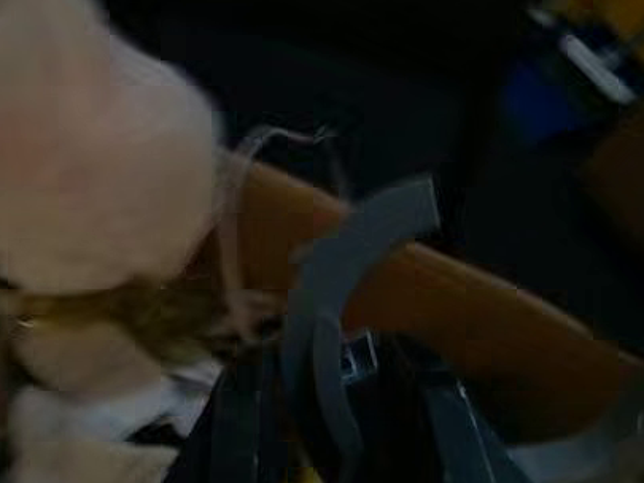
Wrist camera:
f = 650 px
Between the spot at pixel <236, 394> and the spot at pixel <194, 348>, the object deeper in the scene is the spot at pixel <194, 348>.
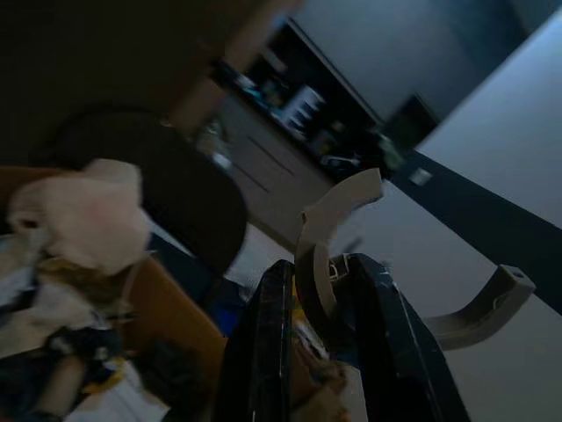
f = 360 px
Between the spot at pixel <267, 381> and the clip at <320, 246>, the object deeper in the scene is the clip at <320, 246>.
